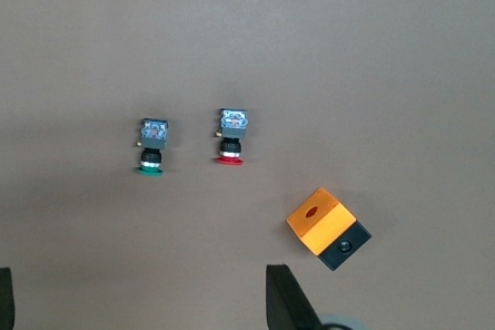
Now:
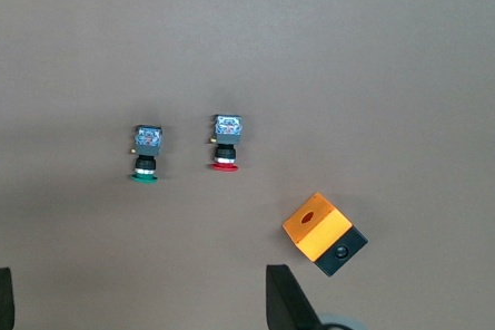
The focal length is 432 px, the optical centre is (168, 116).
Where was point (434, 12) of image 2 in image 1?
[440, 9]
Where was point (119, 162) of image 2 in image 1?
[125, 155]
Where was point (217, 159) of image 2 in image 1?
[222, 153]
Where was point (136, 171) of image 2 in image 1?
[141, 164]
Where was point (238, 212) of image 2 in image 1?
[242, 206]
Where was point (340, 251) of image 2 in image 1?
[344, 245]
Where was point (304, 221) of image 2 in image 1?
[308, 215]
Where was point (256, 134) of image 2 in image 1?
[261, 128]
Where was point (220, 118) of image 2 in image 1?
[226, 112]
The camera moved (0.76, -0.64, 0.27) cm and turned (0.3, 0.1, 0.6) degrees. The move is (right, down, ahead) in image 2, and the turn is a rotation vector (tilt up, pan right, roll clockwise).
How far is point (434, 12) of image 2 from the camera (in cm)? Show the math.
In image 1: (440, 9)
Lens distortion: small
Corrected for the turn = (440, 9) rotated by (-0.3, -0.1, -0.6) degrees = (437, 9)
Shift in x = 437 - 434 = 3 px, too small to triangulate
Depth by eye ~ 59.3 cm
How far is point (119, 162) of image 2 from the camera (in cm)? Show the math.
In image 1: (125, 155)
Lens distortion: small
Corrected for the turn = (125, 155) rotated by (-0.3, -0.1, -0.6) degrees = (125, 158)
Shift in x = 125 - 119 = 6 px, too small to triangulate
Depth by eye ~ 62.4 cm
